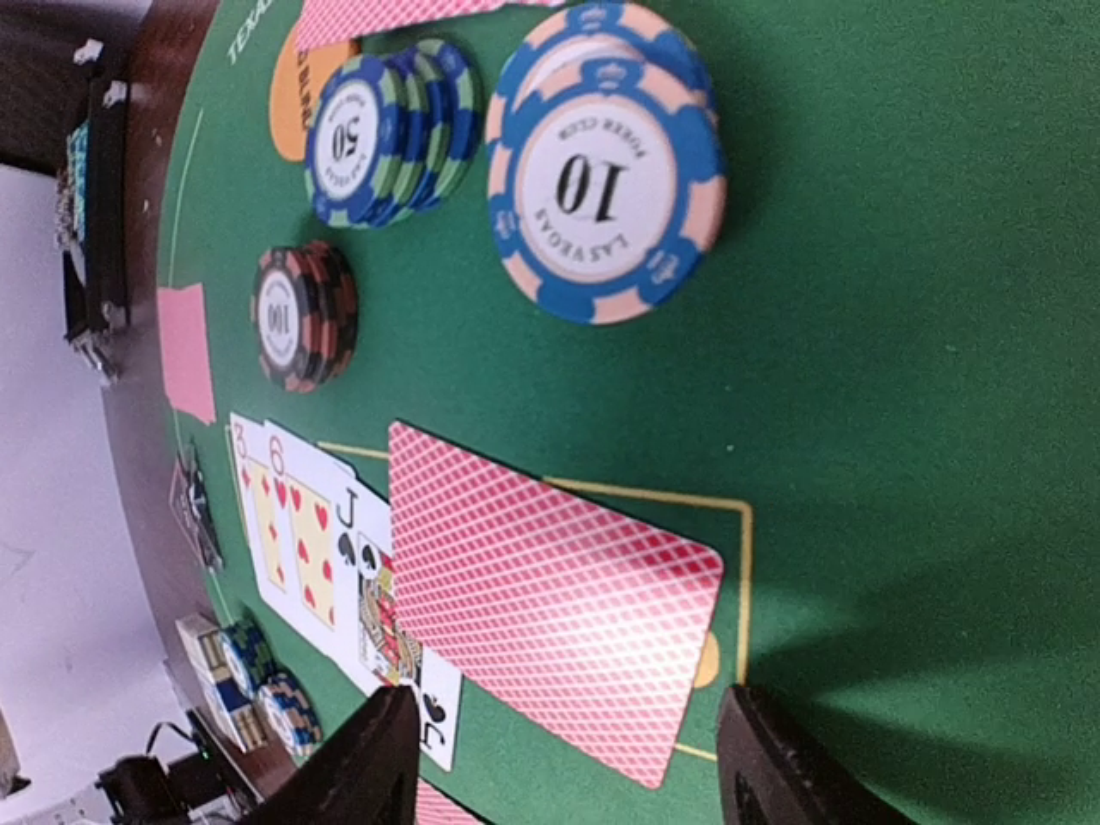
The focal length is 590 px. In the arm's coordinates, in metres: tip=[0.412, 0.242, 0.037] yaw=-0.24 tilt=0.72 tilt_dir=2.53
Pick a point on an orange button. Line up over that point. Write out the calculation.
Orange button: pixel (301, 93)
Spot straight below the gripper: (630, 670)
Gap right in the picture ~ -0.103 m
Gap up in the picture ~ 0.139 m
Picture right, in the arm's axes = (cos(yaw), sin(yaw)) = (cos(-0.24), sin(-0.24)) = (0.971, -0.238)
Picture up, in the arm's axes = (-sin(yaw), cos(yaw)) = (0.238, 0.971)
Move = gap right * picture right + gap up * picture up = -0.103 * (0.971, -0.238) + 0.139 * (0.238, 0.971) = (-0.067, 0.159) m
New position = tip + move = (0.412, 0.242) + (-0.067, 0.159) = (0.345, 0.401) m
Length of the move = sqrt((-0.067)**2 + 0.159**2) = 0.173 m
Already lined up (within 0.02 m)? 0.173 >= 0.02, so no
